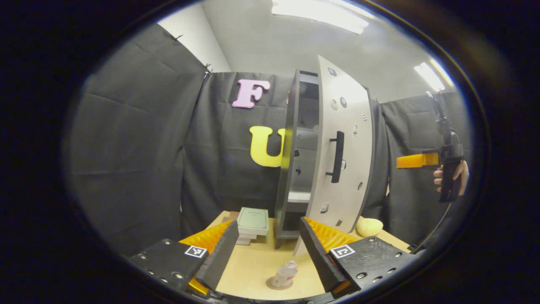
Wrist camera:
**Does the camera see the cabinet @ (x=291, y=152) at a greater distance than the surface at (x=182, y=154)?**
no

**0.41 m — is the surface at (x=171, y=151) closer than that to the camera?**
no

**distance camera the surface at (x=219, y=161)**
110.2 cm

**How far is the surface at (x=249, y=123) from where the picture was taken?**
115.8 cm

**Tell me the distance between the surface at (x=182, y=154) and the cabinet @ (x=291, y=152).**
98.0 cm

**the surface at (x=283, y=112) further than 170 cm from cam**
no

